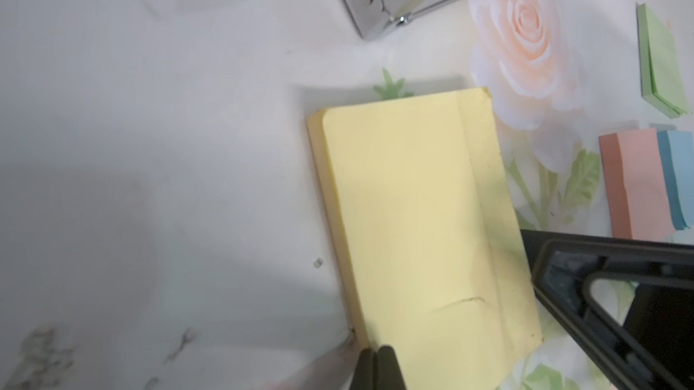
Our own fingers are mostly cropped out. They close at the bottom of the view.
the small blue scrap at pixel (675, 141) L-R distance from jaws = 25.1 cm to the right
approach-axis distance from the gripper tips to the small blue scrap = 19.8 cm
